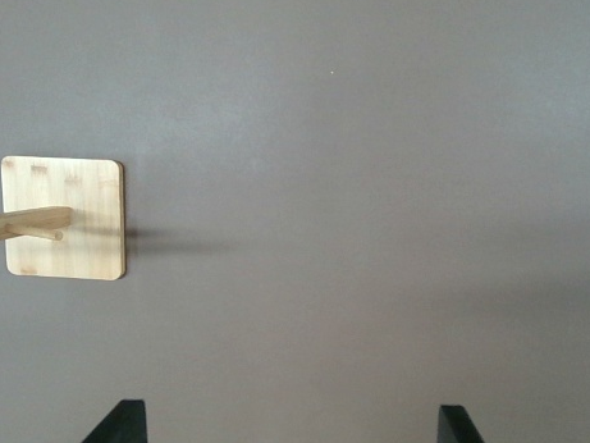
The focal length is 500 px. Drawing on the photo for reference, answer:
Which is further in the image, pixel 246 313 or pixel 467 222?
pixel 246 313

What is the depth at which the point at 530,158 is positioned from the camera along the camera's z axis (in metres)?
0.616

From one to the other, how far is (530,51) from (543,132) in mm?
100

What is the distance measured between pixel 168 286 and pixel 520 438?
20.82 inches

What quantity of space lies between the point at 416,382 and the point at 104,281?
1.472 ft

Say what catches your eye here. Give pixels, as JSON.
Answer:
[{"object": "rack", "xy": [65, 236]}]

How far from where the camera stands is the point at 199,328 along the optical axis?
0.682 m

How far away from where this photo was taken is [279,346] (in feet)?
2.211

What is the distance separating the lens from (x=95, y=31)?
654 millimetres

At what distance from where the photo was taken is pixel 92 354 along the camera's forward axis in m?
0.702

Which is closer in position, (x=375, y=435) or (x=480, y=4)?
(x=480, y=4)

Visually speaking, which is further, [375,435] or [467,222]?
[375,435]

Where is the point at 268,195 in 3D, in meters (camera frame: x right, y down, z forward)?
(-0.034, -0.033, 0.654)

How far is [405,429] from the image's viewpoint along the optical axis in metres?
0.669

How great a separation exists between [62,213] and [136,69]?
0.678 ft

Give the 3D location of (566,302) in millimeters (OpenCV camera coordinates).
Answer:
(359, 108, 630)

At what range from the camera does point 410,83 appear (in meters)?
0.622

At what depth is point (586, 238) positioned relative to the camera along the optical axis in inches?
24.37
